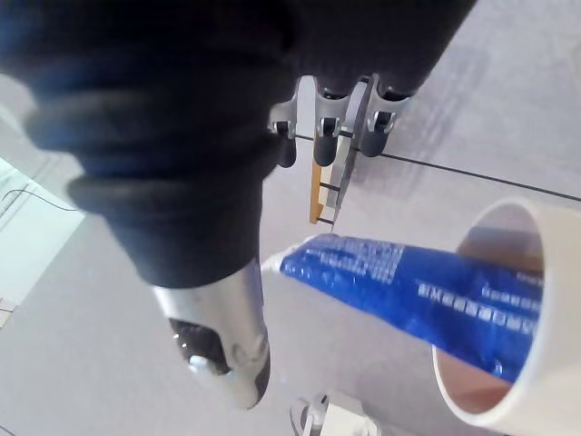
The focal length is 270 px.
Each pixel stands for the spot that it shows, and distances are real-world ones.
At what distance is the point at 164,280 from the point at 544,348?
0.258 feet

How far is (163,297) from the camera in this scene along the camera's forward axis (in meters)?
0.065

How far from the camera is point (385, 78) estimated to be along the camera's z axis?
0.083 metres

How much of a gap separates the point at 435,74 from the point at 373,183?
0.692ft

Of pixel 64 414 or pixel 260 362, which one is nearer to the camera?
pixel 260 362

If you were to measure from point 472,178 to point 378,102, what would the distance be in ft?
1.206

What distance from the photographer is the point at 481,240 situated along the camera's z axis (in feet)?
0.292

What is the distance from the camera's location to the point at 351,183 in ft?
1.699

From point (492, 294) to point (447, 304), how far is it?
1.0 cm

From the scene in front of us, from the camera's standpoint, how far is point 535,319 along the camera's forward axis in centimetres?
6.0

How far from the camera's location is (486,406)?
78 mm

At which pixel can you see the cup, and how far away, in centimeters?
(535, 400), 5.4 centimeters

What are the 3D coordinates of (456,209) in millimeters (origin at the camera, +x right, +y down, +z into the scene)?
(300, -33, 475)

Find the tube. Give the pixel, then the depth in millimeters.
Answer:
(428, 295), 73 millimeters

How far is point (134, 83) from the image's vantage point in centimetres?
4.0

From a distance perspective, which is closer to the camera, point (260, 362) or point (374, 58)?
point (374, 58)

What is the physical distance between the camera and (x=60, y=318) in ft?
2.547

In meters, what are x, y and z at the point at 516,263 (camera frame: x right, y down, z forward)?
(0.068, 0.010, 0.080)

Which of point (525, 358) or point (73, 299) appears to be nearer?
point (525, 358)
